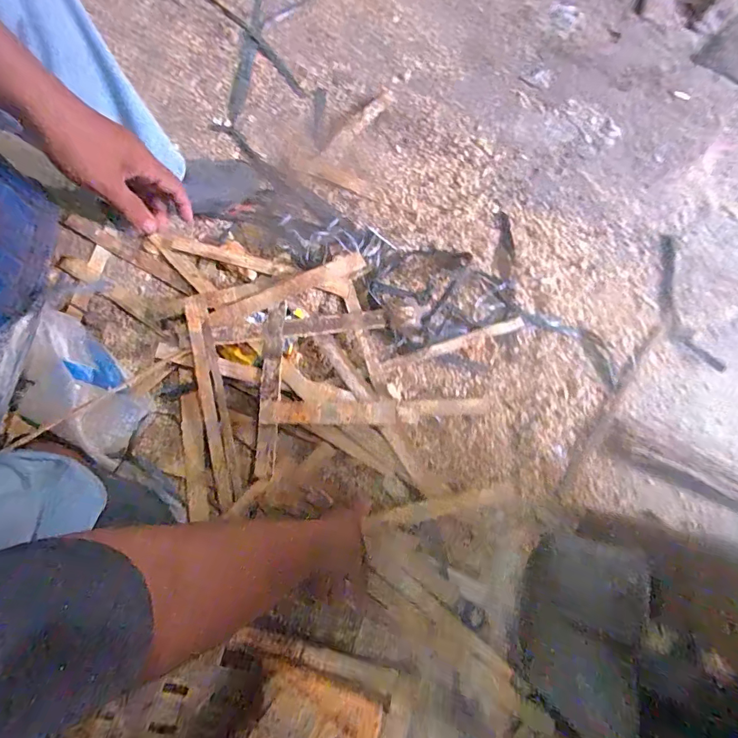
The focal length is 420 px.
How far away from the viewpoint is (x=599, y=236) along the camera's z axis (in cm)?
83.0

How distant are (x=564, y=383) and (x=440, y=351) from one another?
0.229 metres

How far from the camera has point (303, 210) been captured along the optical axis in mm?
815

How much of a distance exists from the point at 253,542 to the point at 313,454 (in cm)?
16.0

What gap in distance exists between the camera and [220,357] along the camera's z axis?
2.314 ft

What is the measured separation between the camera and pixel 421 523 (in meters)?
0.659

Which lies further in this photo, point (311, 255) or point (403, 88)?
point (403, 88)

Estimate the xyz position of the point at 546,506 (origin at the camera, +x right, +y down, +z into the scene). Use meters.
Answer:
(0.287, 0.223, 0.678)

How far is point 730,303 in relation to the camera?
80.3cm

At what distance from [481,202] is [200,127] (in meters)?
0.584

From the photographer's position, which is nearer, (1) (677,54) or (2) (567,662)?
(2) (567,662)

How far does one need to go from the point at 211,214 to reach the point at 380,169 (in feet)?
1.139

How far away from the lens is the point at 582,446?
71.9 cm

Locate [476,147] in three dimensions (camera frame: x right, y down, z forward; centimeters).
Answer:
(22.2, -45.8, 86.6)

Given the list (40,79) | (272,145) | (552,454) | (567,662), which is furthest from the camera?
(272,145)

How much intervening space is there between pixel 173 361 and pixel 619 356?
79.0 centimetres

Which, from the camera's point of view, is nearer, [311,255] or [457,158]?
[311,255]

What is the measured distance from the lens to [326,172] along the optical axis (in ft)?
2.731

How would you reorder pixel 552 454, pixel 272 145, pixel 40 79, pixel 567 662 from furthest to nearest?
pixel 272 145 → pixel 552 454 → pixel 567 662 → pixel 40 79

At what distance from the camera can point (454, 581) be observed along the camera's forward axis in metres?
0.635

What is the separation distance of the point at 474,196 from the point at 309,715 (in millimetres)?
900

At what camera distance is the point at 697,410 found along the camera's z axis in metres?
0.743

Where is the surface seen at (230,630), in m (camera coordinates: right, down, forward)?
(-0.200, 0.378, 0.606)
